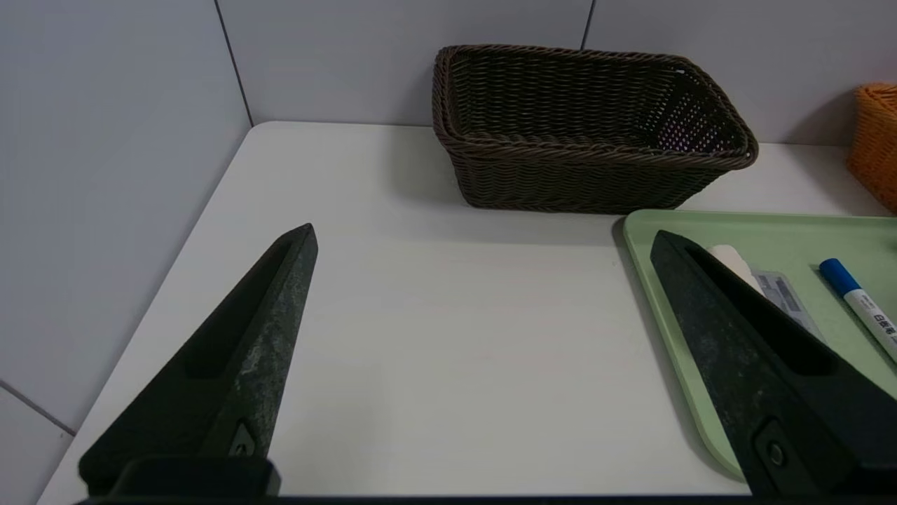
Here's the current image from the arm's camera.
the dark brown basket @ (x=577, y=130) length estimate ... 0.294 m
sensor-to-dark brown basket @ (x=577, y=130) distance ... 0.562 m
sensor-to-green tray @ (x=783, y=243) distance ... 0.458 m
